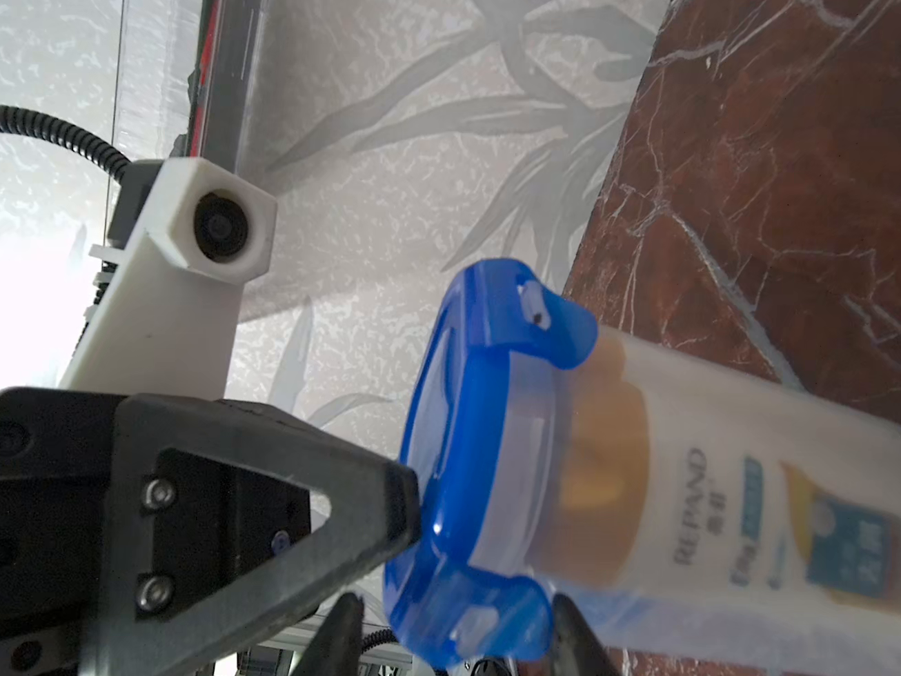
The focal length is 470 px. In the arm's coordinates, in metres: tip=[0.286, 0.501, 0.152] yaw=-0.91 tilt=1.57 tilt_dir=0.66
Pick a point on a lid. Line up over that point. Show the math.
Lid: at (465, 612)
Where the gripper would land: (450, 611)
Gap right in the image ≈ 0.003 m
Gap up in the image ≈ -0.002 m
Image right, in the arm's axes = (cos(yaw), sin(yaw)) = (cos(-0.91), sin(-0.91)) = (0.614, -0.790)
Image up, in the arm's axes = (-sin(yaw), cos(yaw)) = (0.790, 0.614)
Move = gap right · image right + gap up · image up = 0.003 · (0.614, -0.790) + (-0.002) · (0.790, 0.614) = (0.000, -0.004) m
Target = tip + move = (0.286, 0.501) + (0.000, -0.004) = (0.286, 0.497) m
Distance to move = √(0.000² + (-0.004)²) = 0.004 m
Lined up already (within 0.02 m)? 0.004 < 0.02, so yes
